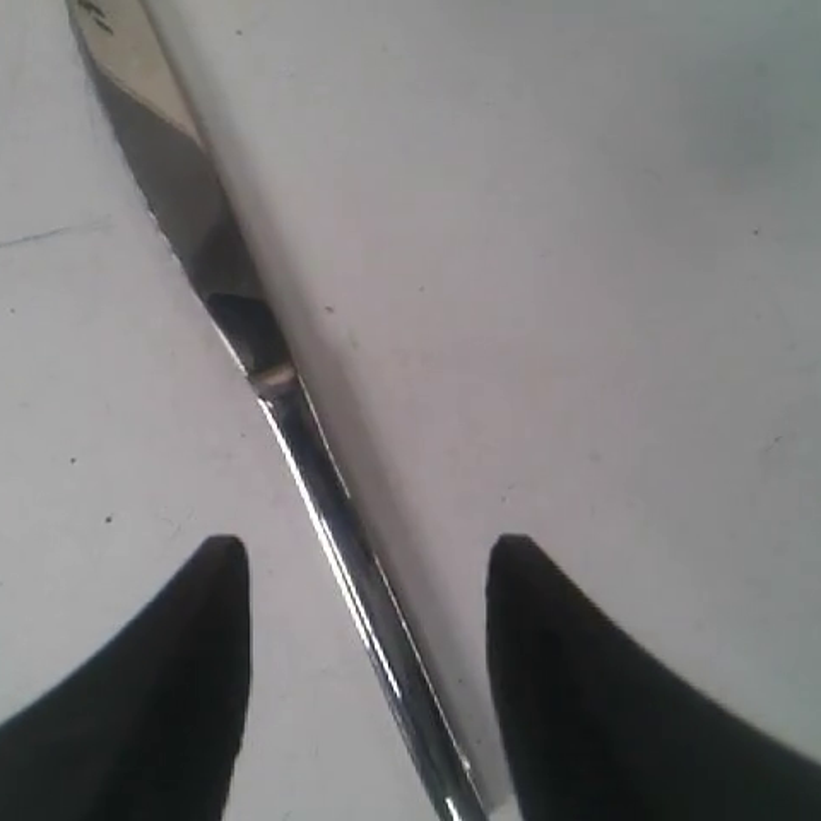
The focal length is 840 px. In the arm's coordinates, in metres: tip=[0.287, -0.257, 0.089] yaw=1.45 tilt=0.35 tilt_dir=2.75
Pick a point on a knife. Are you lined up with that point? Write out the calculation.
Knife: at (243, 325)
Going straight down, the gripper lands at: (338, 512)
Gap right in the image ≈ -0.021 m
Gap up in the image ≈ 0.041 m
Image right, in the arm's axes = (cos(yaw), sin(yaw)) = (cos(1.45), sin(1.45)) = (0.121, 0.993)
Image up, in the arm's axes = (-sin(yaw), cos(yaw)) = (-0.993, 0.121)
Move = gap right × image right + gap up × image up = -0.021 × (0.121, 0.993) + 0.041 × (-0.993, 0.121) = (-0.043, -0.016) m
Goal = tip + move = (0.287, -0.257) + (-0.043, -0.016) = (0.244, -0.273) m
Length of the move = √((-0.043)² + (-0.016)²) = 0.046 m
Lined up (within 0.02 m)? 0.046 ≥ 0.02, so no
